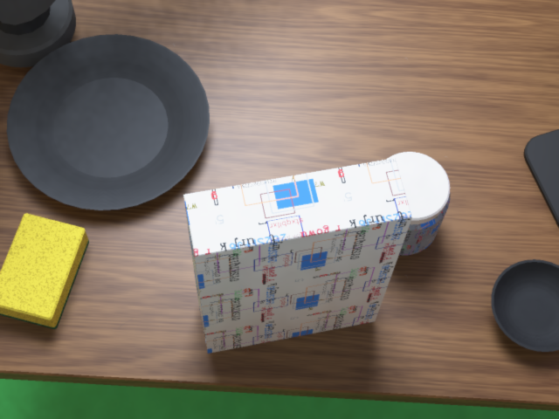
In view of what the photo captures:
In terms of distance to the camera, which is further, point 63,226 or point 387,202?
point 63,226

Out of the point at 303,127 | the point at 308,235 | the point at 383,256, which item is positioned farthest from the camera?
the point at 303,127

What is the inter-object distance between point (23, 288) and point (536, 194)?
597 mm

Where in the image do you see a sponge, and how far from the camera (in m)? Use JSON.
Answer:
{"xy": [41, 270], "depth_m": 1.093}

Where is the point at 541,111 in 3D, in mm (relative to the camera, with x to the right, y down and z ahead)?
(321, -121, 1234)

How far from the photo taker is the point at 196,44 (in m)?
1.261

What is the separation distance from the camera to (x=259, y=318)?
1021 millimetres

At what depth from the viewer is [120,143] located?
1.195 metres

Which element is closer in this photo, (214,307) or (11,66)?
(214,307)

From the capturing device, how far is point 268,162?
1.195 m

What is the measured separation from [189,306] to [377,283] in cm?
23.3

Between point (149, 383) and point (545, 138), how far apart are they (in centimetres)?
54.8

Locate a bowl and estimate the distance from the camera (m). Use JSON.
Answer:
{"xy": [528, 304], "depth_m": 1.125}

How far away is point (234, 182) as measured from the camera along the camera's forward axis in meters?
1.183

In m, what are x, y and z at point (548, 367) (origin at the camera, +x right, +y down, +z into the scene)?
(0.293, 0.173, 1.099)

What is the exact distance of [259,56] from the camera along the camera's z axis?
4.122ft

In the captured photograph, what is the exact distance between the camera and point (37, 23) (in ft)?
3.983

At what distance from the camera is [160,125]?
120.7 centimetres

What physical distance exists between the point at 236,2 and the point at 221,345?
463 millimetres
